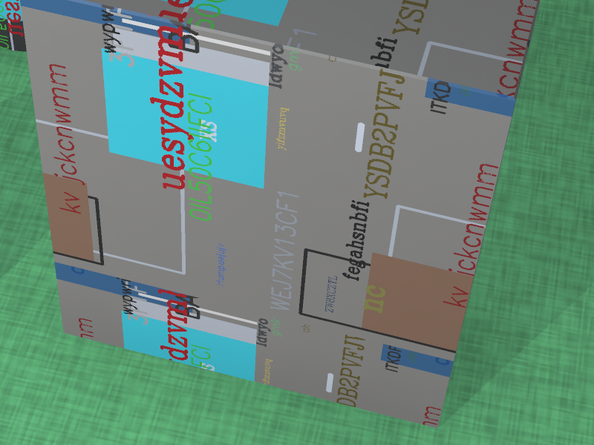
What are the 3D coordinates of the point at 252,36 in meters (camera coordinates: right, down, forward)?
(-0.014, -0.058, 0.458)

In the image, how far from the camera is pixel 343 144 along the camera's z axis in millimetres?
482

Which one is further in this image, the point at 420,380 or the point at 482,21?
the point at 420,380

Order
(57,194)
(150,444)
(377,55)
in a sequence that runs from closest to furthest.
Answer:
(377,55) < (57,194) < (150,444)

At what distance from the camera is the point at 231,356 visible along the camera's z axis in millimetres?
597

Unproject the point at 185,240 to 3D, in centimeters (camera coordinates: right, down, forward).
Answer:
(-4.1, 0.7, 54.5)

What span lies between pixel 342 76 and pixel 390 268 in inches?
3.68

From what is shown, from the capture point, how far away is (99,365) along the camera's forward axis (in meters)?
0.609

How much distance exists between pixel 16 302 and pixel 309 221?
0.169 metres

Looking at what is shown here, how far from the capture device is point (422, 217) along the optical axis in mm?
500

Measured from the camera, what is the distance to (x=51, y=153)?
52.7 cm

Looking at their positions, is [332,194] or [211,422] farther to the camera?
[211,422]

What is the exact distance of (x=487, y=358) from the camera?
0.621 meters

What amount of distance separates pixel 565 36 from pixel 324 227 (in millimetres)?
281

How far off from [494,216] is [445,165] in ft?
0.652

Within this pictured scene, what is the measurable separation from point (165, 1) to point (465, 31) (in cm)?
9.6

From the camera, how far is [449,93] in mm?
452

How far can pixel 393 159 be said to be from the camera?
1.579 ft

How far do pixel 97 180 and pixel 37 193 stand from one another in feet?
0.463

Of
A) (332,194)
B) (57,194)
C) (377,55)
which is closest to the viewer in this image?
(377,55)

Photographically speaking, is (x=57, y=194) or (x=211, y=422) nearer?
(x=57, y=194)

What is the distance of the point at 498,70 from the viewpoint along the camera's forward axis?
454 mm

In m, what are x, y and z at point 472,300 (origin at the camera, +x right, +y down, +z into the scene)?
(0.077, 0.034, 0.639)
